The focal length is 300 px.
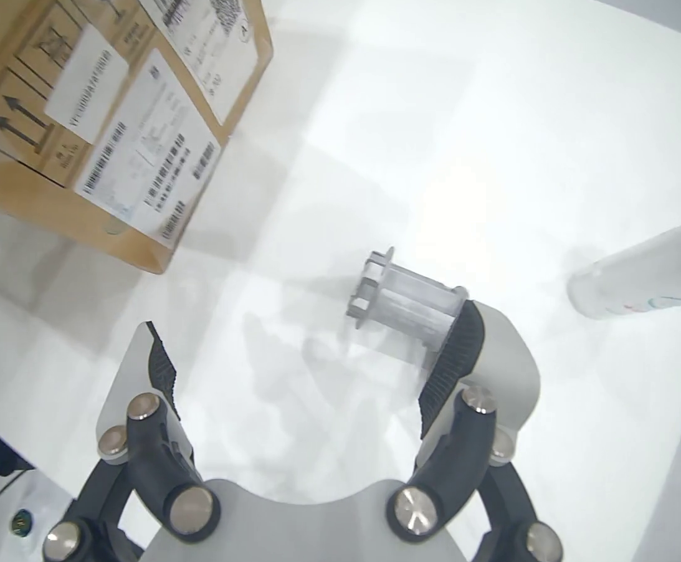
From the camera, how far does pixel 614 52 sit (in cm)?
26.0

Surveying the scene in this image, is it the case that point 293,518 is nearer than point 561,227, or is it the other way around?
point 293,518

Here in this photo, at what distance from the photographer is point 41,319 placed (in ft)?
0.822

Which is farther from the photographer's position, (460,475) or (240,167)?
(240,167)

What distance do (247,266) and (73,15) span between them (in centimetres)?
17.5

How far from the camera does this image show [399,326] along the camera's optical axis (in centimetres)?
19.5

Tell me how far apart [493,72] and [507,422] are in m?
0.295

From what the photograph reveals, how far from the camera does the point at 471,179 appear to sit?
0.246 metres

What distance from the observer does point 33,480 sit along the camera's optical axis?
464 millimetres

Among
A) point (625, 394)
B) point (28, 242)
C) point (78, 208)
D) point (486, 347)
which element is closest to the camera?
point (486, 347)

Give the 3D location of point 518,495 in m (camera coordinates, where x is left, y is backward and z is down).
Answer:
(-0.046, -0.077, 0.056)

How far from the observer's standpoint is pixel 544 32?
268 millimetres

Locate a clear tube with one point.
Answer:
(644, 278)

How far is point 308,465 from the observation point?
213 millimetres

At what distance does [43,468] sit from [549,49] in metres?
0.577

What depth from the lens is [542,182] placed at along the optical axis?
0.791 ft

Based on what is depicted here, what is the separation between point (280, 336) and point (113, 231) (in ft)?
0.440

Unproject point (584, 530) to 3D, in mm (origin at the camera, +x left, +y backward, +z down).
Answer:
(-165, -193, 168)
